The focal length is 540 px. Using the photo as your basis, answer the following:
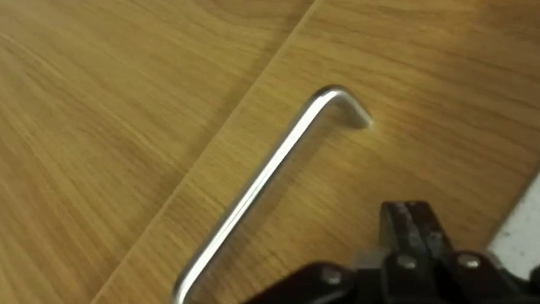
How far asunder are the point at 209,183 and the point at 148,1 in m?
0.203

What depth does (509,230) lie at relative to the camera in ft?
0.518

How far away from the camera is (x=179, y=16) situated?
38.1cm

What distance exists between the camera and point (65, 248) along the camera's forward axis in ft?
1.100

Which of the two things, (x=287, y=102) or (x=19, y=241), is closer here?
(x=287, y=102)

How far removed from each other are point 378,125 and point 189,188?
110 mm

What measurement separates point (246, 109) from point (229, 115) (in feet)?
0.037

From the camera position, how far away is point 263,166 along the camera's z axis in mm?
218

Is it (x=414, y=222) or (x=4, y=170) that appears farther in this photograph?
(x=4, y=170)

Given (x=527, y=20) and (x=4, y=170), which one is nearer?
(x=527, y=20)

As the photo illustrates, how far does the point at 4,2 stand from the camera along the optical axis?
25.42 inches

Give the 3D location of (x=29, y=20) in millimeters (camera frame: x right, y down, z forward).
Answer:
(-242, -132, 570)

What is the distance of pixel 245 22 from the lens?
1.072 ft

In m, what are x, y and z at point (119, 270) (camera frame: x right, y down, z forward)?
(-0.079, 0.063, 0.292)

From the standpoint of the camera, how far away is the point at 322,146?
0.793ft

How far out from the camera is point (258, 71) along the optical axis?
0.972ft

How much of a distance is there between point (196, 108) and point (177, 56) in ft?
0.189

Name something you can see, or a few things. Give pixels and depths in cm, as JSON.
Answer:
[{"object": "handle", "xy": [259, 186], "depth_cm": 21.8}]
